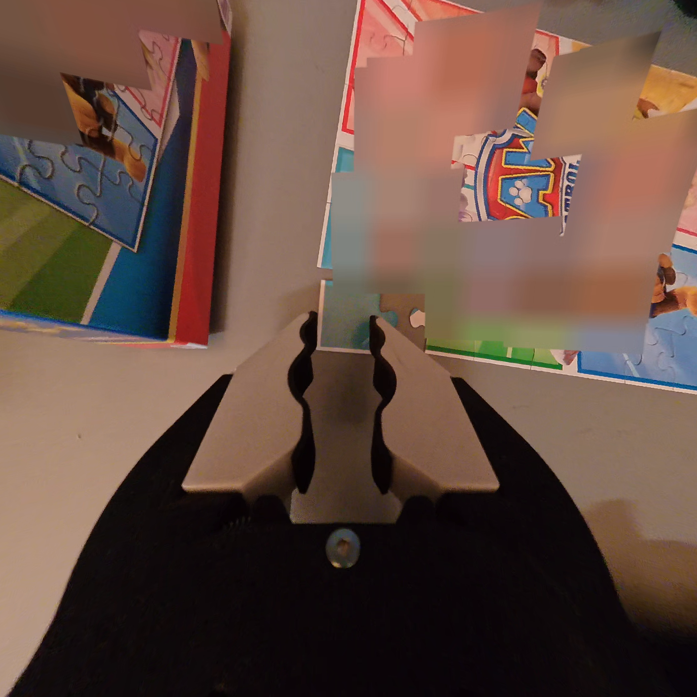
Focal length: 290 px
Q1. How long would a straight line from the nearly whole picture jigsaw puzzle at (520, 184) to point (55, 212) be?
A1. 9.0 inches

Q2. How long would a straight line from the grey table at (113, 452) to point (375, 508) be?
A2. 5.2 inches

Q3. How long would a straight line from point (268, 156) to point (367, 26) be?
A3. 4.3 inches

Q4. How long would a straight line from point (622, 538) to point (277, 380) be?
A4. 8.8 inches

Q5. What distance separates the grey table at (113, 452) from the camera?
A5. 5.5 inches

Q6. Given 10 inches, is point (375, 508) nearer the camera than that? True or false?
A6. true

